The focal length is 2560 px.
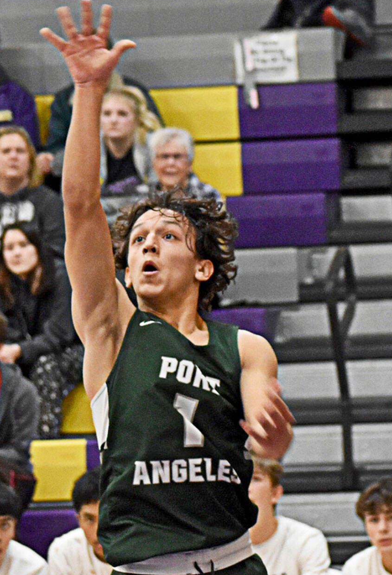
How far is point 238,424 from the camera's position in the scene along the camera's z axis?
5.85m

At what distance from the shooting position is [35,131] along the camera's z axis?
49.3 ft

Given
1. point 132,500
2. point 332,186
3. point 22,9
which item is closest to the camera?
point 132,500

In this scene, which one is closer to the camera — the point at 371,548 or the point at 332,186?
the point at 371,548

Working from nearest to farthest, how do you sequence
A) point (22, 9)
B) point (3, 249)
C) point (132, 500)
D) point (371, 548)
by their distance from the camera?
point (132, 500)
point (371, 548)
point (3, 249)
point (22, 9)

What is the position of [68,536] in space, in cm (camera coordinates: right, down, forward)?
(-49, 96, 988)

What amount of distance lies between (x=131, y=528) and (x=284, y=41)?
32.1 ft

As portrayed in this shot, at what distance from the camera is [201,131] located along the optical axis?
15357 mm

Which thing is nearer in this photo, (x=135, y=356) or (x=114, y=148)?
(x=135, y=356)

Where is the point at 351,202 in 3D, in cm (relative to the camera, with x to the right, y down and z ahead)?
(91, -50, 1494)

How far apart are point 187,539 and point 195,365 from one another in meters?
0.45

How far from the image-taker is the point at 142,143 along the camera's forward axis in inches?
548

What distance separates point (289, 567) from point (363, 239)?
507 centimetres

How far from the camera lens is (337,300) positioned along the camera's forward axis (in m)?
12.3

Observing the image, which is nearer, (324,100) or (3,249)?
(3,249)

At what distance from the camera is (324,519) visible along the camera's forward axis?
11.4m

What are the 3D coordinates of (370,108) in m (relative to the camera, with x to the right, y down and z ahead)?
(1.09, -1.12, 16.00)

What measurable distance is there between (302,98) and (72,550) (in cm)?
593

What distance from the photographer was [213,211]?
6338mm

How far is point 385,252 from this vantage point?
14160mm

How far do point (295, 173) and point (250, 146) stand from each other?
1.02 feet

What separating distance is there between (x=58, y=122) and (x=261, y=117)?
1.29 m

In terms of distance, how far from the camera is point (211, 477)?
223 inches
